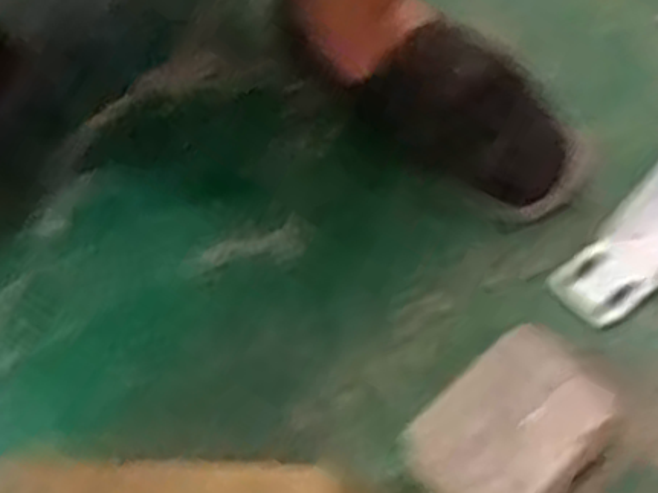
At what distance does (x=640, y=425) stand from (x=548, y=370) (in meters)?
0.07

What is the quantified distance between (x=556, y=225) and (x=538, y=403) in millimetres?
148

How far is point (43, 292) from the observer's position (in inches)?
27.86

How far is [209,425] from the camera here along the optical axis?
668 millimetres

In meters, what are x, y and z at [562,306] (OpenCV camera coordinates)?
(0.148, 0.038, 0.689)

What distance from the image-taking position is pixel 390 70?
731 mm

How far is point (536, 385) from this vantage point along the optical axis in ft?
2.01

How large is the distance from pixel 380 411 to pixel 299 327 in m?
0.07

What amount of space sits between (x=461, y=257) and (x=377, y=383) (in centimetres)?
10.2

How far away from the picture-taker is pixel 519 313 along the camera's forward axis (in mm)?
689

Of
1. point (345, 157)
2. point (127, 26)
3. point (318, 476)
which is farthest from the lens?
point (127, 26)

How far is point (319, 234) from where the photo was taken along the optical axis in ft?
2.35

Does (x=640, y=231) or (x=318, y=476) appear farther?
(x=640, y=231)

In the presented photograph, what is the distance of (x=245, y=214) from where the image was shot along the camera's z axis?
732 mm

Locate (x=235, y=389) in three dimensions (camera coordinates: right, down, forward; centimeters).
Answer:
(-5.6, 8.7, 67.5)

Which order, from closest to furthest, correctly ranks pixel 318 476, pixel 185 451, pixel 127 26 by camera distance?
pixel 318 476 < pixel 185 451 < pixel 127 26

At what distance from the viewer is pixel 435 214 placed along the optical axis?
722mm

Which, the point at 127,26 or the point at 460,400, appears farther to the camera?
the point at 127,26

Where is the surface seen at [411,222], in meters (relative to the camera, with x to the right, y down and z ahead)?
(0.054, -0.016, 0.722)

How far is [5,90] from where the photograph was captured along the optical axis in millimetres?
814

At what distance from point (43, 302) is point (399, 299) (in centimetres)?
22.1

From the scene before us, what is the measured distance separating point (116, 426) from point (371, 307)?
0.557 feet
